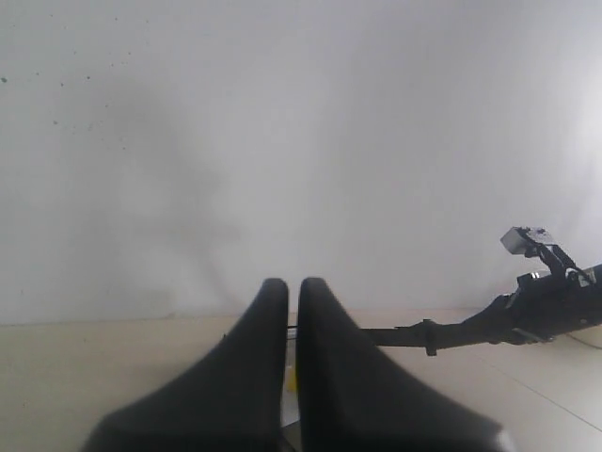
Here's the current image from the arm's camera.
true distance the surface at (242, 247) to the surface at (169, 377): 260 millimetres
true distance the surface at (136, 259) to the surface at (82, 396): 220 millimetres
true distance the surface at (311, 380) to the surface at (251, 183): 693 millimetres
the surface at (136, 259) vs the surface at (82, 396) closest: The surface at (82, 396)
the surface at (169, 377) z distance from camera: 603 millimetres
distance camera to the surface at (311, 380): 85 millimetres
